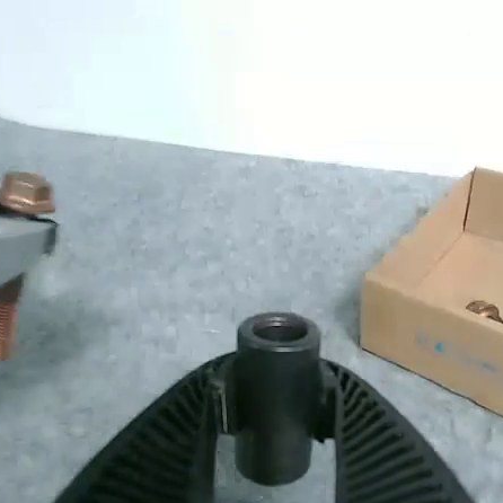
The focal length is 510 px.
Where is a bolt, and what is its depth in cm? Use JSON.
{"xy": [20, 194], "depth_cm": 17.9}
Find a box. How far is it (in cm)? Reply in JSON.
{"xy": [460, 343], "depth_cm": 24.2}
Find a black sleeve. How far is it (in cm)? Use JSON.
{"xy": [278, 406], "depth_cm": 11.2}
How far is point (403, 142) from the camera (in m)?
0.463
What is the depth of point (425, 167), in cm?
46.8
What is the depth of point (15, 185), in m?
0.179
